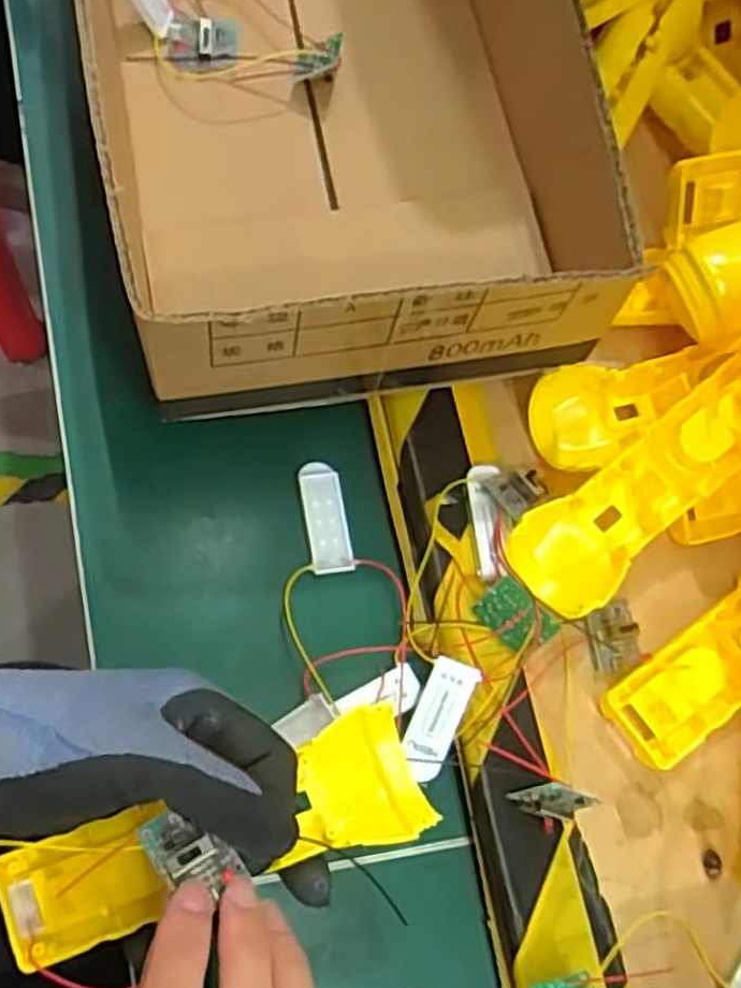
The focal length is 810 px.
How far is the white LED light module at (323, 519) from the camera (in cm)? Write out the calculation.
Edges: (313, 462), (335, 574)
True size ≈ 5.7 cm
Size in the image = √((335 − 313)² + (574 − 462)²) = 114 px
Depth = focal length × true size ÷ size in the image = 810 × 5.7 ÷ 114 = 40.5 cm
